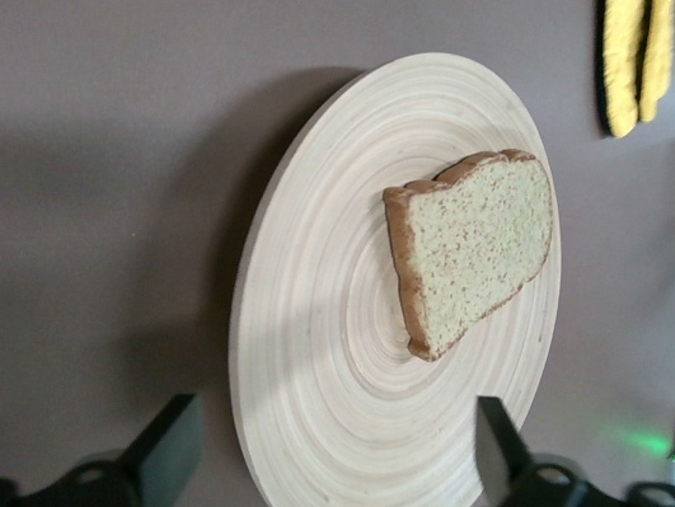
The depth of the toast at [473, 249] is 327 mm.
The camera is separated from the plate at [327, 313] by 271 mm.
In the real scene, the toast at [473, 249] and the plate at [327, 313] are separated by 117 mm, point to point.
From the lens, the point at [506, 187] is about 334 mm away.
The point at [282, 210] has a depth from the camera of 220 mm.
Relative to the camera, the point at [207, 384] sits at a depth of 243 mm.
Along the camera's viewing axis, the point at [345, 393] is 287 mm out.
The point at [455, 163] has a depth from the camera of 326 mm.
